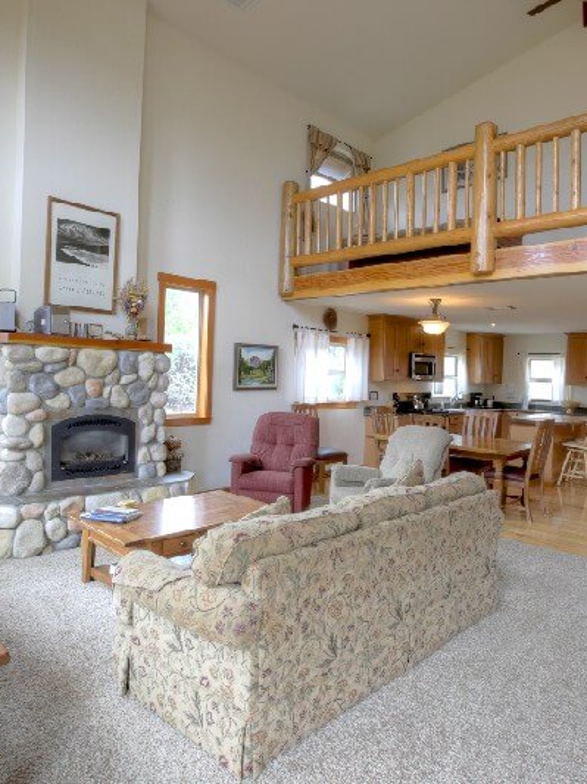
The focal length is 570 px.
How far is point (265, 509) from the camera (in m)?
2.66
